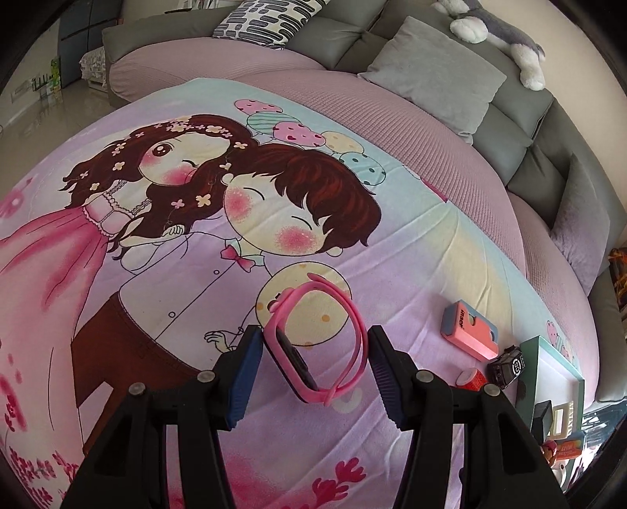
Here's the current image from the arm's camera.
Query: Given 6.6 centimeters, is pixel (x=328, y=356) nearer the camera than that? Answer yes or no.
Result: no
Query: Is pixel (x=298, y=163) farther from the camera than pixel (x=181, y=300), or is it the other way around?
Result: Pixel (x=298, y=163) is farther.
Query: Give me the depth of pixel (x=342, y=140). (in cm)
Result: Roughly 27.7 centimeters from the viewpoint.
Query: does pixel (x=367, y=139) sit closer to the lens than pixel (x=292, y=349) does
Answer yes or no.
Result: no
Query: How far away from the viewer does pixel (x=446, y=120) sit in cm?
Result: Estimated at 52.6 centimeters.
Query: distance pixel (x=342, y=140) and pixel (x=328, y=356)
(in cm)
Result: 25.9 centimeters
